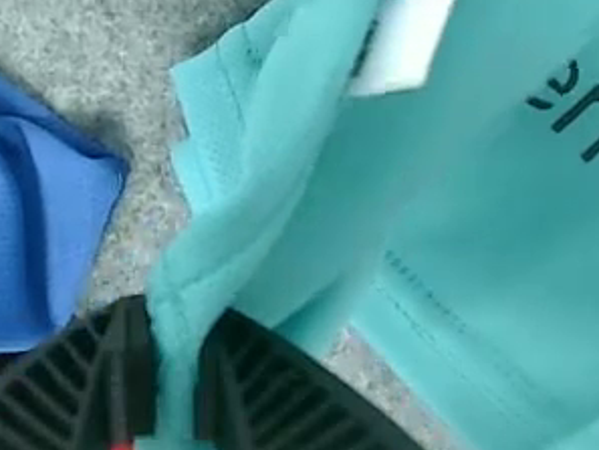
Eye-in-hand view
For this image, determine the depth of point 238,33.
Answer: The depth is 19 centimetres.
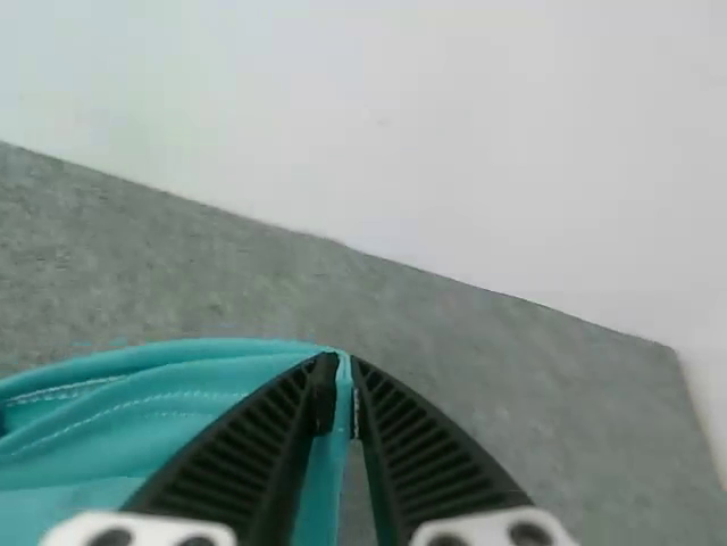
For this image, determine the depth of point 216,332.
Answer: The depth is 36 centimetres.
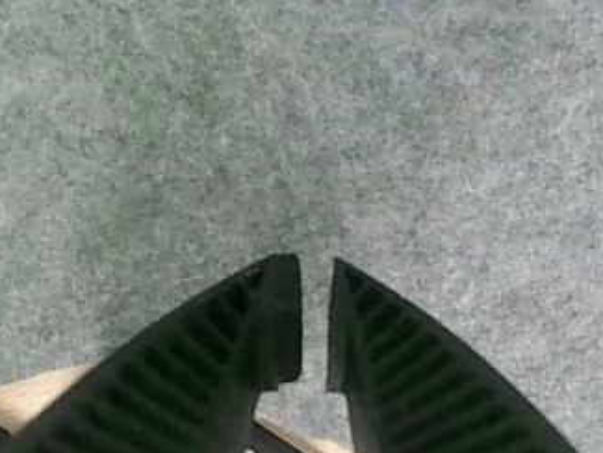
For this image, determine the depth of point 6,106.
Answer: The depth is 21 centimetres.
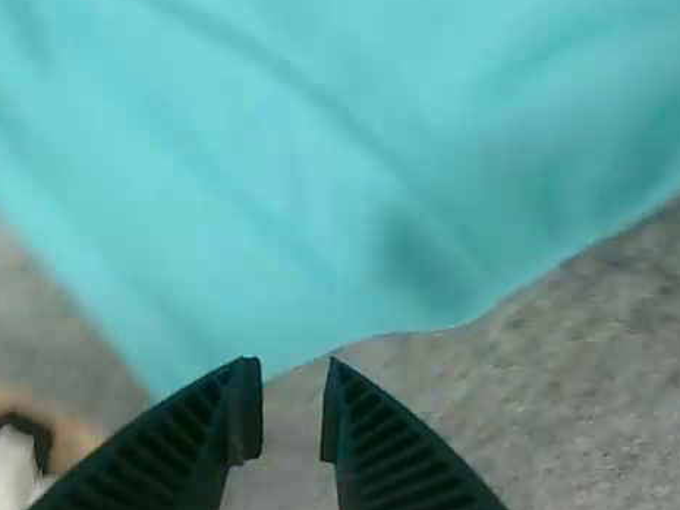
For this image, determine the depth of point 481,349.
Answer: The depth is 19 centimetres.
